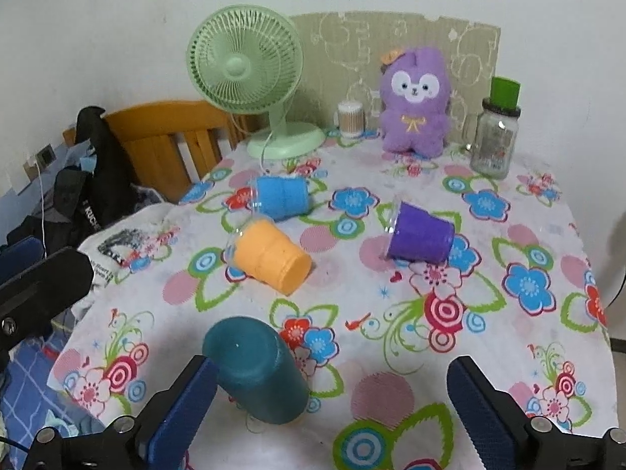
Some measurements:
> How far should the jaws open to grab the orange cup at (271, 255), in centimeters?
Roughly 6.0 centimeters.
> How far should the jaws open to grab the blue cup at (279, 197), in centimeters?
Roughly 8.0 centimeters.
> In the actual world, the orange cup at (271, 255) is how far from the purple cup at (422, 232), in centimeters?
Roughly 16.9 centimeters.
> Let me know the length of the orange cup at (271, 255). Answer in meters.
Roughly 0.092 meters.
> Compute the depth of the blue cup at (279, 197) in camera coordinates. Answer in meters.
Roughly 0.412 meters.
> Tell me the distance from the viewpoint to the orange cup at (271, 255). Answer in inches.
Roughly 12.9 inches.
